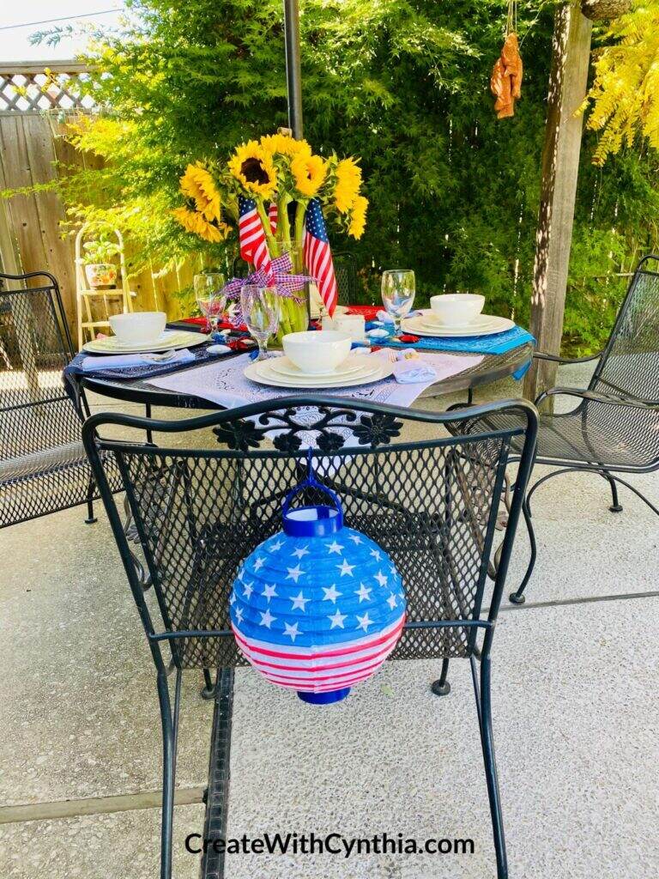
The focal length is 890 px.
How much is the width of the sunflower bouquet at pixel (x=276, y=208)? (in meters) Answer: I'd put it at 0.403 meters.
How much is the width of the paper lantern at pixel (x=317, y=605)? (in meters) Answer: I'd put it at 0.241 meters.
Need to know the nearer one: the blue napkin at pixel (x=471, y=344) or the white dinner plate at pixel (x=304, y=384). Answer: The white dinner plate is the nearer one.
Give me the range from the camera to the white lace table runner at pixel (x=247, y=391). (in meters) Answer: 1.645 meters.
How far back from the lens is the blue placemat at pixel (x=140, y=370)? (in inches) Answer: About 71.9 inches from the camera.
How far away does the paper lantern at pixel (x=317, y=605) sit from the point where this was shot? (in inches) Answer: It's 47.3 inches away.
